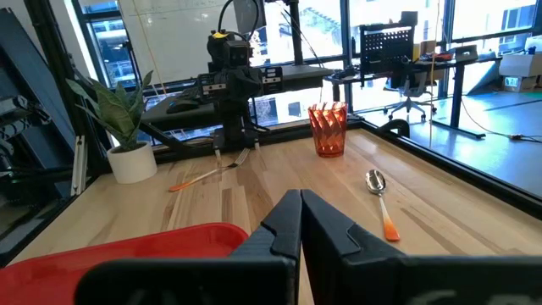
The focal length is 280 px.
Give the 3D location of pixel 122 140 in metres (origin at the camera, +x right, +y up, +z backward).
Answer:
(-0.359, 0.032, -0.635)

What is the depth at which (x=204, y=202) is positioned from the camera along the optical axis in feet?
1.66

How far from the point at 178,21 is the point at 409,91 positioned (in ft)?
8.79

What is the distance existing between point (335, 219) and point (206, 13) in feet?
11.42

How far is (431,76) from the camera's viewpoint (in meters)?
2.70

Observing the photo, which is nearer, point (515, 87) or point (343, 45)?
point (343, 45)

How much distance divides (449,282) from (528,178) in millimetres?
2804

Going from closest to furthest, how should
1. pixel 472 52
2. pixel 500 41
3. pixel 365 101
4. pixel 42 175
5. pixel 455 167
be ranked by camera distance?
pixel 455 167 → pixel 42 175 → pixel 472 52 → pixel 365 101 → pixel 500 41

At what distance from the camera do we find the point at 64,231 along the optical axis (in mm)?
466

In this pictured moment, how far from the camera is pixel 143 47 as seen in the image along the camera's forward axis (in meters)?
3.11

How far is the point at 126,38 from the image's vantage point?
3.16 m

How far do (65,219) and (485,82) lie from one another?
517.2 cm

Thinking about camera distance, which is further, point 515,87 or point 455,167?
point 515,87

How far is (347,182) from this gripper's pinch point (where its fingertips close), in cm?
41.9

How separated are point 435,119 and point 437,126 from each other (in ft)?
0.53

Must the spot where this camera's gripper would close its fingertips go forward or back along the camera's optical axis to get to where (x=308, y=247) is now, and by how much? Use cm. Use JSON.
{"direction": "back", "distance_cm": 2.2}

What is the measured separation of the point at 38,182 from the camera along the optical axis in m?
0.69

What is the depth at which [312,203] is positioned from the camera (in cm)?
9.0

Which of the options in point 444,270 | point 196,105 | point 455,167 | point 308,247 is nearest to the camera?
point 444,270

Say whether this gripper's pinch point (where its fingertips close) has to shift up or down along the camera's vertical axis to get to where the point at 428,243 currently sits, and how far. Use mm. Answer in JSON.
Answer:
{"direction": "down", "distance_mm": 92}

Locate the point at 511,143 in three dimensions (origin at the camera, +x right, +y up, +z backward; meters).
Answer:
(2.308, 0.103, -2.678)

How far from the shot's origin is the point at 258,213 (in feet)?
1.47

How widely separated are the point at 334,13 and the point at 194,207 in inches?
141.64

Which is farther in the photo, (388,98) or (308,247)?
(388,98)

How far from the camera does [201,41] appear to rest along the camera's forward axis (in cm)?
314.0

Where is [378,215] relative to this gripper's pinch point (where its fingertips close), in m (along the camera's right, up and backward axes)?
(0.140, -0.072, -0.294)

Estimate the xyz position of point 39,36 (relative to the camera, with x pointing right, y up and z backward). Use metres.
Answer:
(-0.511, 0.252, -0.585)
